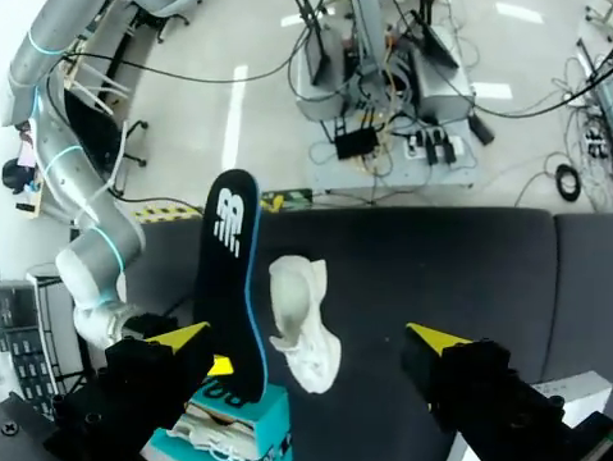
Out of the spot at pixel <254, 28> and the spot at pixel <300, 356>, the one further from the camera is the spot at pixel <254, 28>.
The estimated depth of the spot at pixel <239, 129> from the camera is 158 centimeters.
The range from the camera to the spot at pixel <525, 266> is 40 centimeters.
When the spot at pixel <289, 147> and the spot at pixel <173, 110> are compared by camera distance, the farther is the spot at pixel <173, 110>.
